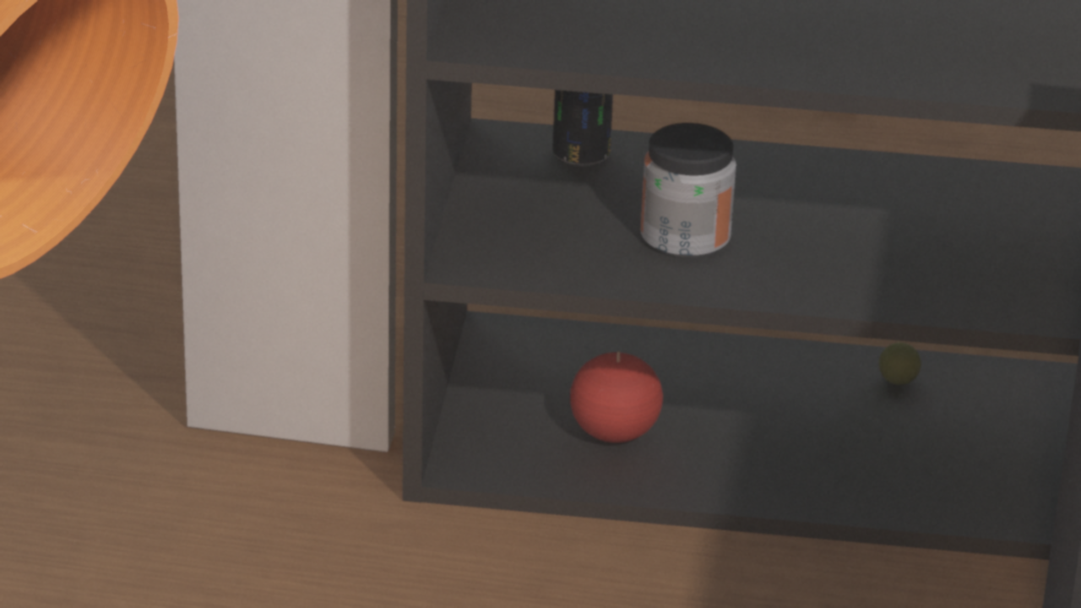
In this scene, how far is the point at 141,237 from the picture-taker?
311.9cm

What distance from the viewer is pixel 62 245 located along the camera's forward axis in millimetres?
3101

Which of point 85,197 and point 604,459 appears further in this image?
point 604,459

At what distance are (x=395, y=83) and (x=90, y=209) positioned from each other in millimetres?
1979

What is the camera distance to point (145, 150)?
327.3 centimetres

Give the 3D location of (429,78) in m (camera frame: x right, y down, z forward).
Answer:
(-0.090, -0.183, 2.519)

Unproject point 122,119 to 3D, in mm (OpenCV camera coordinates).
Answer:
(-89, -39, 658)

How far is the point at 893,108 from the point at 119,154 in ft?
6.132

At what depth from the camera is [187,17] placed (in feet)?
8.548

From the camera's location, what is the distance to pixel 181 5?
2.601m

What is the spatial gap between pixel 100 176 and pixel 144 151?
8.654 ft

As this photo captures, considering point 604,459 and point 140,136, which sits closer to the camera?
point 140,136

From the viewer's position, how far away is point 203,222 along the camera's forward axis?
270.8cm

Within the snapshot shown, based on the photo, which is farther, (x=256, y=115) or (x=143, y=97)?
(x=256, y=115)

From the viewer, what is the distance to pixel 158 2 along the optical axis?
0.638 m

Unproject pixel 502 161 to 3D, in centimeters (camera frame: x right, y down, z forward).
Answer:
(-3.5, -12.9, 280.6)

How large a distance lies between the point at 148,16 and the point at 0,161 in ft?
0.154

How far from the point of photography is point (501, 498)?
2.728 meters

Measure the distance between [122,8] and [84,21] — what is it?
0.040 feet

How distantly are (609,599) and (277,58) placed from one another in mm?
538

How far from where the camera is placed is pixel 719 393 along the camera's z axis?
113.17 inches
